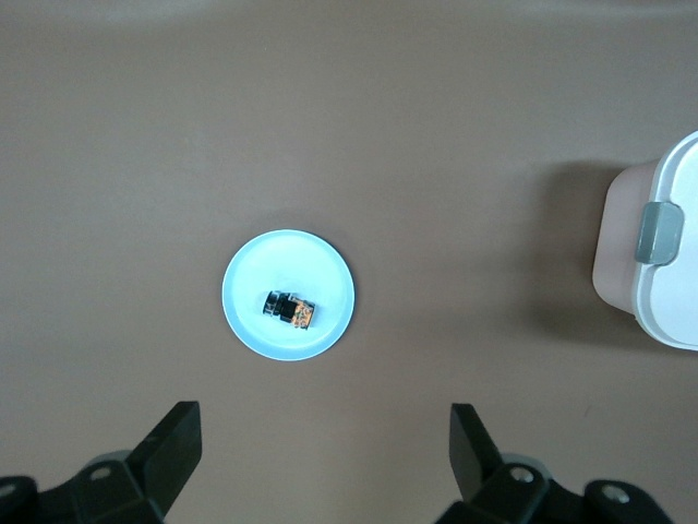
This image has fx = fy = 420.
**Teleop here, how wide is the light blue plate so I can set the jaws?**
18.7 cm

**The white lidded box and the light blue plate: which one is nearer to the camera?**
The white lidded box

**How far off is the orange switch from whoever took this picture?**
58.1 cm

